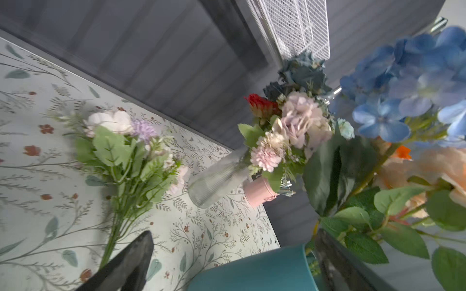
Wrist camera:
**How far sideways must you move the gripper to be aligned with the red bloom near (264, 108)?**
right by 6.1cm

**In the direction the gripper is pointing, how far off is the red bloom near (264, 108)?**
~24.6cm

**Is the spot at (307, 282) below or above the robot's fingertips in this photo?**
below

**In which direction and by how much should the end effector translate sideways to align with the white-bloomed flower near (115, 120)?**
left by 16.9cm

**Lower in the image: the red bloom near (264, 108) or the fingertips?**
the fingertips

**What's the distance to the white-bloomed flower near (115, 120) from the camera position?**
~23.5cm

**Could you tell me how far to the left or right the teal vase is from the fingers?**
right by 5.7cm

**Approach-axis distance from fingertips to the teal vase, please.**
~6.1cm

